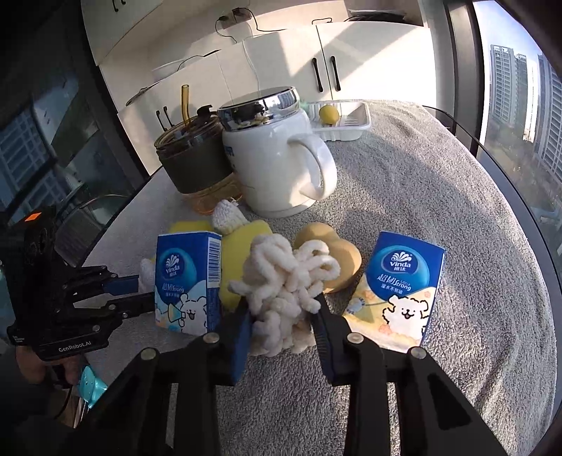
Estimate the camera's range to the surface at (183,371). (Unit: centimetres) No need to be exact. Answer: About 6 cm
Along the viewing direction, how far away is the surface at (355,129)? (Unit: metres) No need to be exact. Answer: About 0.28 m
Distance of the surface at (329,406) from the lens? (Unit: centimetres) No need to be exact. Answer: About 10 cm
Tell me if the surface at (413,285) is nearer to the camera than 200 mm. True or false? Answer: True
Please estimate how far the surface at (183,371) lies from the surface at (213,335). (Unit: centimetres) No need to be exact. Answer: About 2 cm
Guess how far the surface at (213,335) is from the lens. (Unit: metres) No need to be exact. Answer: About 0.08 m
